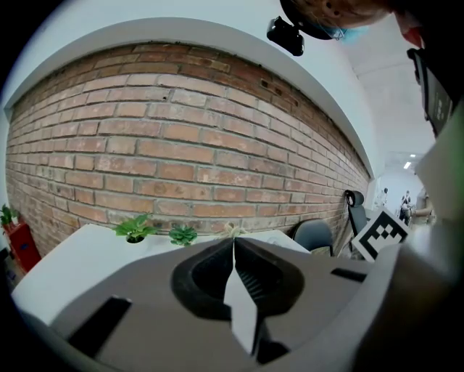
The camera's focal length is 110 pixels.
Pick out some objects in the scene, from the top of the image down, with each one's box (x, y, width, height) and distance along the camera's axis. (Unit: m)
1. dark gray chair: [291, 219, 43, 37]; 0.493 m
2. green leafy plant: [169, 227, 28, 19]; 0.240 m

